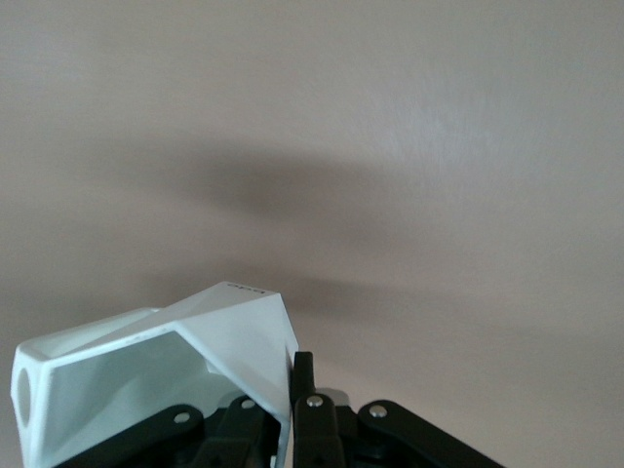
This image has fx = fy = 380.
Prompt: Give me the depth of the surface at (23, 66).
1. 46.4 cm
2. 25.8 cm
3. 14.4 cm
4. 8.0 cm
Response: 2.

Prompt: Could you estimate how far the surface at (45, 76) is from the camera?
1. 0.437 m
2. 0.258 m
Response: 2.

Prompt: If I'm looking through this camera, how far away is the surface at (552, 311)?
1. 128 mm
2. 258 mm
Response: 2.

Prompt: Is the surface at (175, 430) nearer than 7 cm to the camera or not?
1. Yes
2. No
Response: 2.

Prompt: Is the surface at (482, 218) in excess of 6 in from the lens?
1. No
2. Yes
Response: 2.

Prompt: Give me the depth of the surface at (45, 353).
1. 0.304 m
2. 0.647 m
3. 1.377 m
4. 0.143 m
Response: 4.

